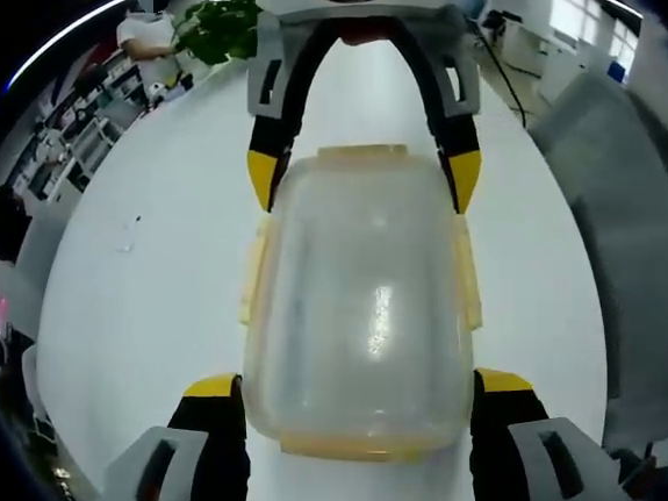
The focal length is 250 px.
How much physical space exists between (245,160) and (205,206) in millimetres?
79

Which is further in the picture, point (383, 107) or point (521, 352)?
point (383, 107)

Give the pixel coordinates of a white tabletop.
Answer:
[141, 330]

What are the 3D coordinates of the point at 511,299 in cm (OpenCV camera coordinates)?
(14.4, 3.9, 16.1)

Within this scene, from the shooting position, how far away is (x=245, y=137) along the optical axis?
32.4 cm

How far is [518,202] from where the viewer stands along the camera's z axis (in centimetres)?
20.1

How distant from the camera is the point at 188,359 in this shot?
182 millimetres

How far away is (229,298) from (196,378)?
8.1 centimetres

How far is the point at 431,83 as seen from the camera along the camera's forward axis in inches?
3.95

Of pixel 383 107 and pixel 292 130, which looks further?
pixel 383 107

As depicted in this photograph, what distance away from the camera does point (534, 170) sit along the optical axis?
0.219 meters

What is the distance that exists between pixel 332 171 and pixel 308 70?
0.289 ft

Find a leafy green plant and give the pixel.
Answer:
(218,28)

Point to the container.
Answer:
[361, 301]

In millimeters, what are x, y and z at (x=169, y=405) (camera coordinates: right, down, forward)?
(-163, 143, 162)

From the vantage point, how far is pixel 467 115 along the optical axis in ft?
0.347

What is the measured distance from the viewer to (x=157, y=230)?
268mm

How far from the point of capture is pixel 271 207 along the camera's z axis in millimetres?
166

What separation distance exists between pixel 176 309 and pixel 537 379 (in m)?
0.334
